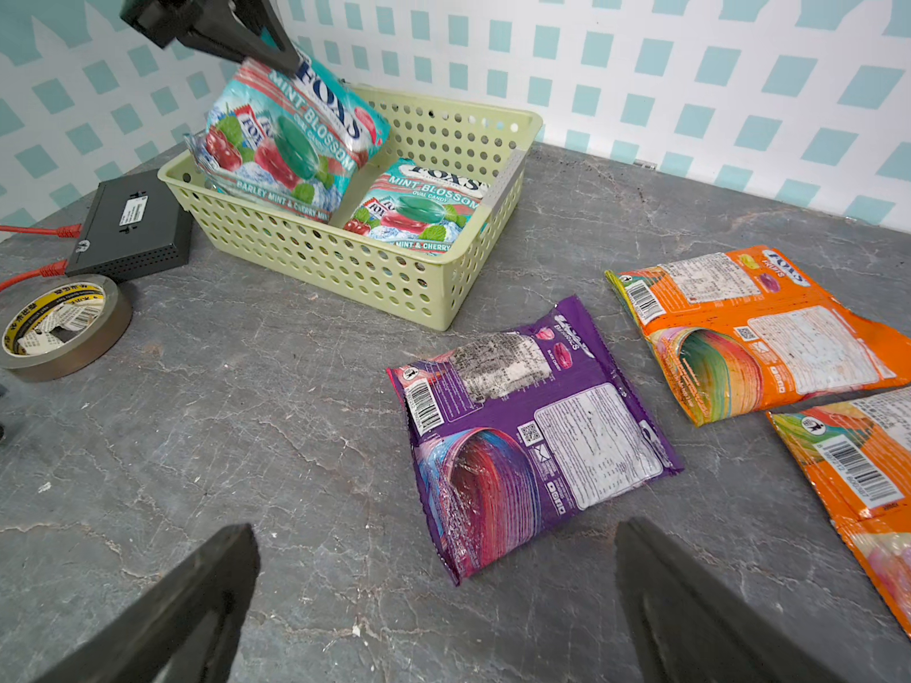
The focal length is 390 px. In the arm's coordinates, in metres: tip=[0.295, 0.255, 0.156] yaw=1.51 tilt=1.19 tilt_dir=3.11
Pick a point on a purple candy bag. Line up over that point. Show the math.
Purple candy bag: pixel (536, 436)
Going straight down, the gripper lands at: (453, 630)
Offset right in the picture: about 0.055 m
Offset up in the picture: about 0.089 m
Picture right, in the arm's axes = (cos(yaw), sin(yaw)) = (cos(1.51), sin(1.51)) = (0.061, 0.998)
Picture up, in the arm's axes = (-sin(yaw), cos(yaw)) = (-0.998, 0.061)
Move = offset right * picture right + offset up * picture up = 0.055 * (0.061, 0.998) + 0.089 * (-0.998, 0.061) = (-0.085, 0.060) m
Goal = tip + move = (0.295, 0.255) + (-0.085, 0.060) = (0.210, 0.315) m
Length of the move = sqrt((-0.085)^2 + 0.060^2) = 0.104 m
Lined up before the move (within 0.02 m)? 0.104 >= 0.02, so no
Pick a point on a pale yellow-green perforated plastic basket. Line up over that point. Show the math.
Pale yellow-green perforated plastic basket: pixel (470, 139)
Going straight down, the gripper lands at: (453, 630)
Offset right in the picture: about 0.029 m
Offset up in the picture: about 0.396 m
Picture right, in the arm's axes = (cos(yaw), sin(yaw)) = (cos(1.51), sin(1.51)) = (0.061, 0.998)
Picture up, in the arm's axes = (-sin(yaw), cos(yaw)) = (-0.998, 0.061)
Move = offset right * picture right + offset up * picture up = 0.029 * (0.061, 0.998) + 0.396 * (-0.998, 0.061) = (-0.393, 0.053) m
Goal = tip + move = (0.295, 0.255) + (-0.393, 0.053) = (-0.098, 0.308) m
Length of the move = sqrt((-0.393)^2 + 0.053^2) = 0.397 m
Lined up before the move (within 0.02 m)? 0.397 >= 0.02, so no
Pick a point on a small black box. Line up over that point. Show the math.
Small black box: pixel (134, 240)
Going straight down, the gripper lands at: (453, 630)
Offset right in the picture: about -0.314 m
Offset up in the picture: about 0.293 m
Picture right, in the arm's axes = (cos(yaw), sin(yaw)) = (cos(1.51), sin(1.51)) = (0.061, 0.998)
Picture up, in the arm's axes = (-sin(yaw), cos(yaw)) = (-0.998, 0.061)
Move = offset right * picture right + offset up * picture up = -0.314 * (0.061, 0.998) + 0.293 * (-0.998, 0.061) = (-0.312, -0.295) m
Goal = tip + move = (0.295, 0.255) + (-0.312, -0.295) = (-0.017, -0.040) m
Length of the move = sqrt((-0.312)^2 + (-0.295)^2) = 0.429 m
Lined up before the move (within 0.02 m)? 0.429 >= 0.02, so no
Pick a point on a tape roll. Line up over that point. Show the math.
Tape roll: pixel (92, 290)
Going straight down, the gripper lands at: (453, 630)
Offset right in the picture: about -0.330 m
Offset up in the picture: about 0.235 m
Picture right, in the arm's axes = (cos(yaw), sin(yaw)) = (cos(1.51), sin(1.51)) = (0.061, 0.998)
Picture up, in the arm's axes = (-sin(yaw), cos(yaw)) = (-0.998, 0.061)
Move = offset right * picture right + offset up * picture up = -0.330 * (0.061, 0.998) + 0.235 * (-0.998, 0.061) = (-0.255, -0.315) m
Goal = tip + move = (0.295, 0.255) + (-0.255, -0.315) = (0.040, -0.060) m
Length of the move = sqrt((-0.255)^2 + (-0.315)^2) = 0.405 m
Lined up before the move (within 0.02 m)? 0.405 >= 0.02, so no
